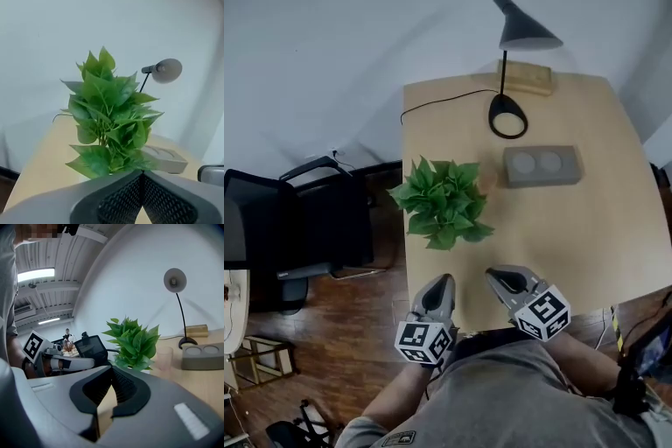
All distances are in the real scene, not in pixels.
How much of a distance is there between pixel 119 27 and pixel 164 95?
630 millimetres

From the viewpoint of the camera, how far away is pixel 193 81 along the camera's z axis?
3.291ft

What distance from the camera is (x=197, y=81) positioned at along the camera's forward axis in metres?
1.012

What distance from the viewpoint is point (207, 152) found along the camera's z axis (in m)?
0.966

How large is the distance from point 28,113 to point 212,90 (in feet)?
5.522

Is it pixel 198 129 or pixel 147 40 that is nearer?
pixel 147 40

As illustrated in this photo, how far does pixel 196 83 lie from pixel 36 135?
1422 mm

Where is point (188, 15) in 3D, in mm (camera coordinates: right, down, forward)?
(640, -897, 814)

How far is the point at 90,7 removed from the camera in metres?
0.689

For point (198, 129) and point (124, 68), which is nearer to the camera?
point (124, 68)

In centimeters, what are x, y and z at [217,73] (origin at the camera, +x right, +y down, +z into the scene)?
(115.5, -44.8, 104.7)

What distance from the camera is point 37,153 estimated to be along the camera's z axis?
0.336m

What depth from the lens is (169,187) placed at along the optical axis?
0.070m

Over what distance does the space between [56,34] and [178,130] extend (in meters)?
1.266

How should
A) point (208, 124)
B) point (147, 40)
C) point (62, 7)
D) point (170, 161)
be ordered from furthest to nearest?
1. point (208, 124)
2. point (147, 40)
3. point (62, 7)
4. point (170, 161)

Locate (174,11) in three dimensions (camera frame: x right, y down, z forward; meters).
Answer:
(0.477, -0.856, 0.787)

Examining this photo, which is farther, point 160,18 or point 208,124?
point 208,124

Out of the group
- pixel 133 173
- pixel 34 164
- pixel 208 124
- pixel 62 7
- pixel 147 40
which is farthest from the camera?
pixel 208 124

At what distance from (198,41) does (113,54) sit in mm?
863

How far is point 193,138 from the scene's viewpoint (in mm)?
1131

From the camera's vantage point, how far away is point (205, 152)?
3.166ft

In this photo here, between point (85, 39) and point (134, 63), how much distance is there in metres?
0.366

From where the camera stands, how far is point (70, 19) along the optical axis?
27.15 inches
